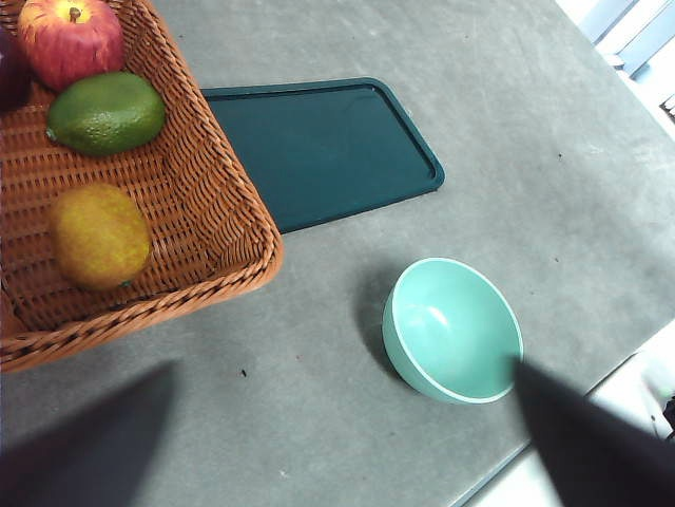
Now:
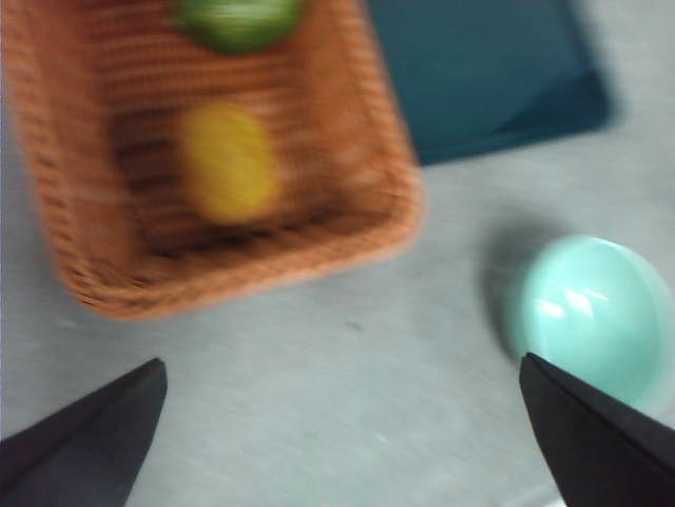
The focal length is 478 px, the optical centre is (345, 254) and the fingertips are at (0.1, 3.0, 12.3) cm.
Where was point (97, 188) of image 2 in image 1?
out of view
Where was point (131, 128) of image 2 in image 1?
[12, 224]
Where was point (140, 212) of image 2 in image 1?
[19, 294]
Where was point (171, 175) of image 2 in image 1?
[51, 259]
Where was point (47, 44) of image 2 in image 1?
out of view
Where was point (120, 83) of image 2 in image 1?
[2, 189]
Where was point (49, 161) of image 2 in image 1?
out of view
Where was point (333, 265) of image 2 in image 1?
[202, 298]
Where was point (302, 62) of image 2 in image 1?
[167, 157]
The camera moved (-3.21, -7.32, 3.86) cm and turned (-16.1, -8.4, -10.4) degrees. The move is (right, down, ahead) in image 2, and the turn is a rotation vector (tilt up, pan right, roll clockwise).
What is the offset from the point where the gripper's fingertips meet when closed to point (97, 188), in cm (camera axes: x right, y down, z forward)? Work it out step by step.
Same point in image 1: out of view, so can't triangulate
Depth by eye ~ 26.4 cm
Right of the camera = (x - centre x) * depth / focal length = (97 - 345) * 26.4 / 478 = -13.7 cm
Down from the camera = (y - centre y) * depth / focal length = (188 - 254) * 26.4 / 478 = -3.6 cm
Offset = (right, down, depth) - fingertips = (-13.7, -3.6, 26.4) - (0.1, 3.0, 12.3) = (-13.8, -6.6, 14.1) cm
Between the fingers? no
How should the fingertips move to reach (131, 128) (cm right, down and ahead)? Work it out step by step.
Same point in image 1: (12, 224)
Lens distortion: small
Without the rotation = (12, 224) rotated by (16.1, 8.4, 10.4) degrees = (110, 38)
Parallax in y = 38 - 128 = -90 px
Pixels from centre = 38 - 254 = -216 px
Depth = (focal length * move down - pixels from centre * move ahead) / parallax = (478 * (-7.32) - (-216) * 3.86) / (-90) = (-3498.96 - (-833.76)) / (-90) = -2665.2 / (-90) = 29.6 cm
Right of the camera = (x - centre x) * depth / focal length = (131 - 345) * 29.6 / 478 = -13.3 cm
Down from the camera = (y - centre y) * depth / focal length = (128 - 254) * 29.6 / 478 = -7.8 cm
Offset = (right, down, depth) - fingertips = (-13.3, -7.8, 29.6) - (0.1, 3.0, 12.3) = (-13.4, -10.8, 17.3) cm
Between the fingers? no
